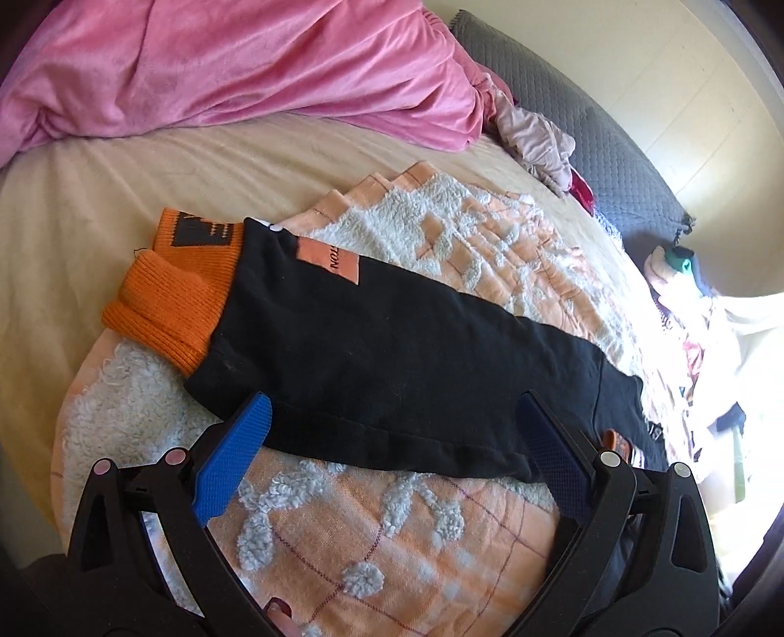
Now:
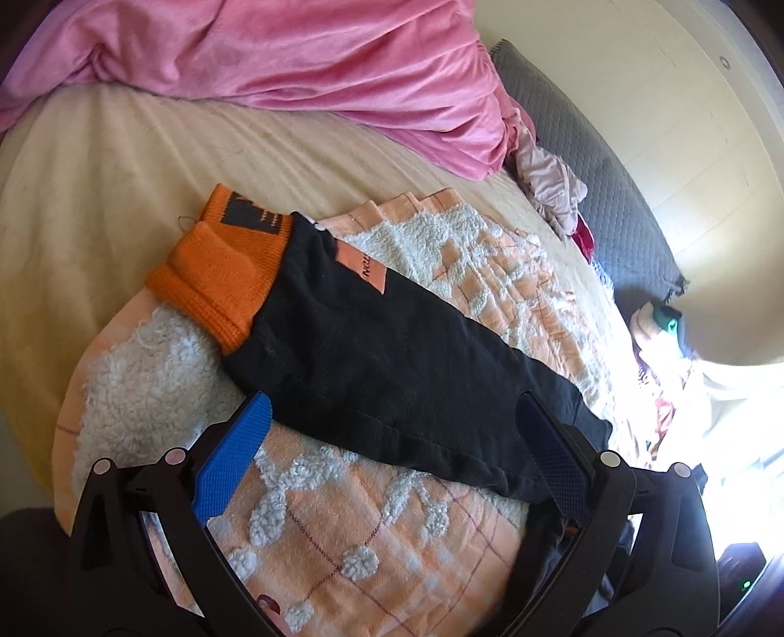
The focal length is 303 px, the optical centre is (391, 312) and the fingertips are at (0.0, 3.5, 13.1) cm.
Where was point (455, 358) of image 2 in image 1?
[450, 339]
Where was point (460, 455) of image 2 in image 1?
[467, 448]
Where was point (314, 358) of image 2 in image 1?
[281, 367]
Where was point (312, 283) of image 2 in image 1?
[272, 287]
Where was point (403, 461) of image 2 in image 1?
[397, 465]
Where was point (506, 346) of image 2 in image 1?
[511, 316]
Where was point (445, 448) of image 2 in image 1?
[446, 443]
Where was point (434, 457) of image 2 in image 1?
[434, 455]
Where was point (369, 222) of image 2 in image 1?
[335, 212]
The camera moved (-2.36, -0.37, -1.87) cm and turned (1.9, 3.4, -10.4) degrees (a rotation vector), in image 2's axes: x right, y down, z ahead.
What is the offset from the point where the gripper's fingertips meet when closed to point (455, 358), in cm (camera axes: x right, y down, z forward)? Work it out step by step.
In image 1: (450, 339)
Lens distortion: small
With the camera's turn undone = (450, 339) rotated by (-1.9, -3.4, 10.4) degrees = (425, 357)
Parallax in x = 425 − 455 = -30 px
Pixels from centre = 425 − 391 = 34 px
Depth = (focal length × move right − pixels from centre × move ahead) ÷ parallax = (303 × (-2.36) − 34 × (-1.87)) ÷ (-30) = (-715.08 − (-63.58)) ÷ (-30) = -651.5 ÷ (-30) = 21.7 cm
Right of the camera ≈ 4.7 cm
Down from the camera ≈ 3.4 cm
From the fingertips = (right, down, depth) − fingertips = (4.7, 3.4, 21.7) − (0.0, 3.5, 13.1) = (4.7, -0.1, 8.6) cm
Would the fingertips close on that exact spot? no
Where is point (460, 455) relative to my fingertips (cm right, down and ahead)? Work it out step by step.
In image 1: (467, 448)
Lens distortion: too large to triangulate
Estimated depth ≈ 16.2 cm
Right of the camera ≈ 4.1 cm
Down from the camera ≈ 8.5 cm
From the fingertips = (right, down, depth) − fingertips = (4.1, 8.5, 16.2) − (0.0, 3.5, 13.1) = (4.1, 5.0, 3.1) cm
Would the fingertips close on that exact spot? no
